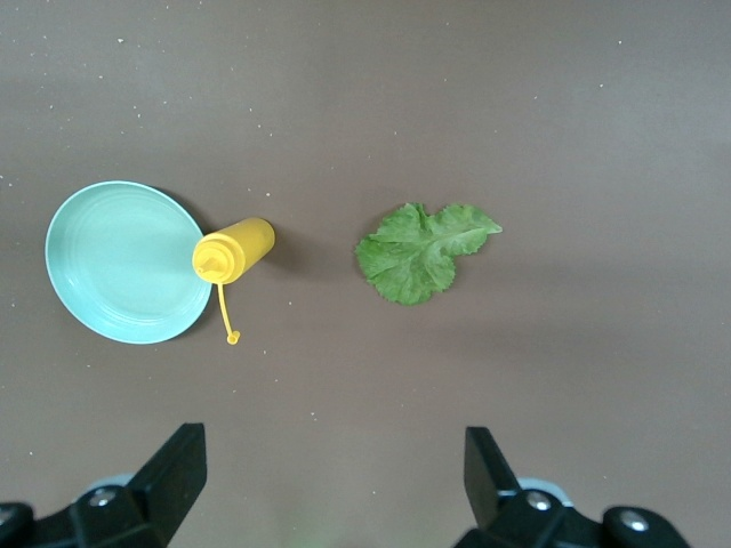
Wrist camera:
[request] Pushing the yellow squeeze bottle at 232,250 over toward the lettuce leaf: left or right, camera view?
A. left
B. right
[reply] B
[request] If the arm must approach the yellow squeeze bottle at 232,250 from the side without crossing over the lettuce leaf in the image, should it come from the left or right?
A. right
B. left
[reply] B
